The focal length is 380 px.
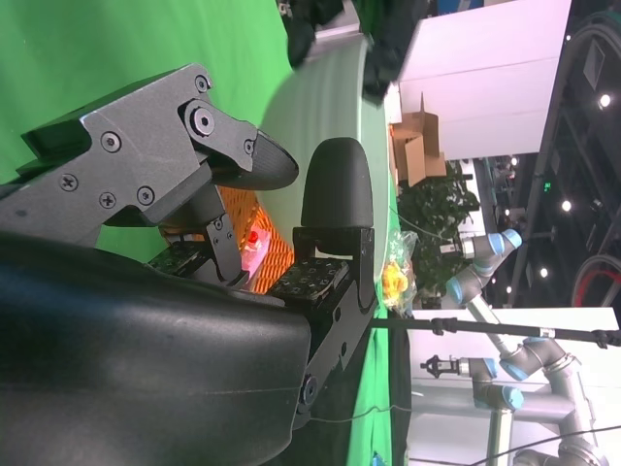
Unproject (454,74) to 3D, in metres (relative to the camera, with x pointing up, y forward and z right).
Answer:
(1.012, 2.401, 0.893)

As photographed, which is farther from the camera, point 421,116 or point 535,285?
point 535,285

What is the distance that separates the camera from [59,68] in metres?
0.275

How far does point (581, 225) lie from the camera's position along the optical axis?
14.950 feet

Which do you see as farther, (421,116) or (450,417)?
(421,116)

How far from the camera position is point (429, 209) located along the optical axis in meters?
4.440

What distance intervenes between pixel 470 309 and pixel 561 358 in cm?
40.2

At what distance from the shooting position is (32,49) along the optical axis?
0.842 ft

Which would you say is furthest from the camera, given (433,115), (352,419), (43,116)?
(433,115)

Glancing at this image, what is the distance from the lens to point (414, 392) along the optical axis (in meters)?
1.634

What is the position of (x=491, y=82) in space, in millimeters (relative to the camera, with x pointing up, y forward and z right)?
(970, 2416, 1138)

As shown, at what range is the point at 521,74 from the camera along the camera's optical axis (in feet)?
7.769

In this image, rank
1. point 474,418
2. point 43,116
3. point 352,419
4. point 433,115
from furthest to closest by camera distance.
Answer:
point 433,115 → point 474,418 → point 352,419 → point 43,116

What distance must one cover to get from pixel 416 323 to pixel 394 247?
33.0cm

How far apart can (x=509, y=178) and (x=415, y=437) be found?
412.5 cm

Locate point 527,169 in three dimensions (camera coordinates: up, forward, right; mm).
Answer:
(808, 4827, 2735)

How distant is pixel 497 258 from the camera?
131.0cm

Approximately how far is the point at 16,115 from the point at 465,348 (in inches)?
81.26

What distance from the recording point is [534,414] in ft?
4.847

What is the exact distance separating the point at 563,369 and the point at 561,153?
4.026 metres

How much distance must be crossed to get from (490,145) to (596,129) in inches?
86.52

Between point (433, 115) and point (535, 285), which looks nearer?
point (433, 115)

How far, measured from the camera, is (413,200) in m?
4.441
